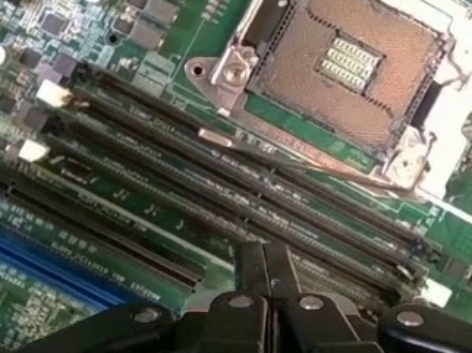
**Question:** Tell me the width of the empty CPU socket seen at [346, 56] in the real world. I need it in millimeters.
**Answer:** 58 mm

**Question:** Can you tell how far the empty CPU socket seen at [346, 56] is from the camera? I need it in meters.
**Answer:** 0.210 m

